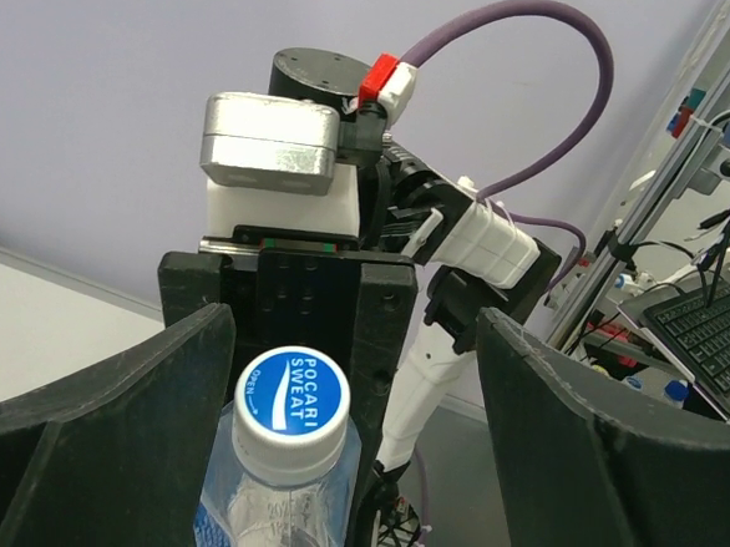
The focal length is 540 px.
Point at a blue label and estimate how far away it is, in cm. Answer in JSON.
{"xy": [292, 391], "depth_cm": 13.5}
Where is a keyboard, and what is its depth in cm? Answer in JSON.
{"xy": [721, 335], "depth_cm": 69.5}
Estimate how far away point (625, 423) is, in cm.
7.1
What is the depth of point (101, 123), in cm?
83.6
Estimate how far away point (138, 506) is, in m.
0.091
